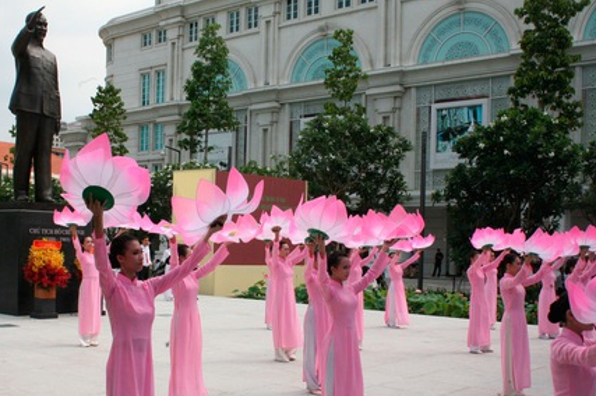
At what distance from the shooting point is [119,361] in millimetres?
4292

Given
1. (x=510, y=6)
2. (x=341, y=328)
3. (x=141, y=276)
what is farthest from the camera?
(x=510, y=6)

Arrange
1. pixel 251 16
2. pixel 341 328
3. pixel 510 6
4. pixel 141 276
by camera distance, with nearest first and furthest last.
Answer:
pixel 341 328 < pixel 141 276 < pixel 510 6 < pixel 251 16

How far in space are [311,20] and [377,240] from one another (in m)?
36.1

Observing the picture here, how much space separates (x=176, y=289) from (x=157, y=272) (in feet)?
55.5

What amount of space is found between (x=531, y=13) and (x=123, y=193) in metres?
23.8

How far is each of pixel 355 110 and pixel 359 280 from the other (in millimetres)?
27714

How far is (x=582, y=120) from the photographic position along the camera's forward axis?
3250 centimetres

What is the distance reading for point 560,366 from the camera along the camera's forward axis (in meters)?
4.03

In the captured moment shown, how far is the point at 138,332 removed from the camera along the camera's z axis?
4378mm

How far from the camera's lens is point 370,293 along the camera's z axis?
800 inches

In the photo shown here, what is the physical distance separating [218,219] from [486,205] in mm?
20403

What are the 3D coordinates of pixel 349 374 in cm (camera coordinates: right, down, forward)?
(41, 141, 601)

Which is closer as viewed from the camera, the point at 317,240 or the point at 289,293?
the point at 317,240

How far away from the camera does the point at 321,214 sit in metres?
6.19

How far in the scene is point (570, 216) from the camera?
31.7 meters

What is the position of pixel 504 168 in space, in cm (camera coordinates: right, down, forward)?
(615, -87, 2325)

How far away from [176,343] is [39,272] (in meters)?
7.26

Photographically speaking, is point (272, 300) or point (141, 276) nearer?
point (272, 300)

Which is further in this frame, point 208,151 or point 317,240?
point 208,151

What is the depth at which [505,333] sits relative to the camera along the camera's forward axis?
8383mm

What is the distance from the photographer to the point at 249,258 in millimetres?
22775

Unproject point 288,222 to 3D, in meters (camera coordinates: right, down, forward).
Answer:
(-0.11, 0.26, 7.99)
